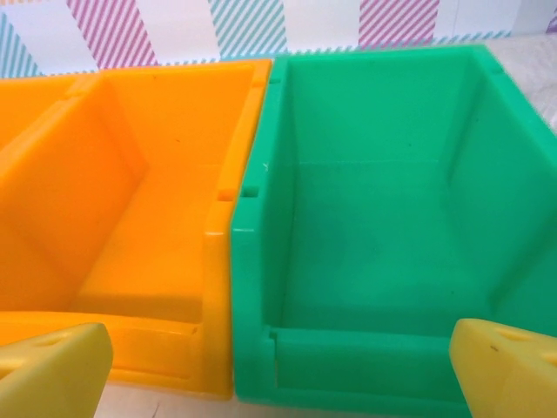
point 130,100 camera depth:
23 centimeters
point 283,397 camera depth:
12 centimeters
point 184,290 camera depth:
19 centimeters
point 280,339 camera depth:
12 centimeters
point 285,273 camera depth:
18 centimeters
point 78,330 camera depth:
8 centimeters
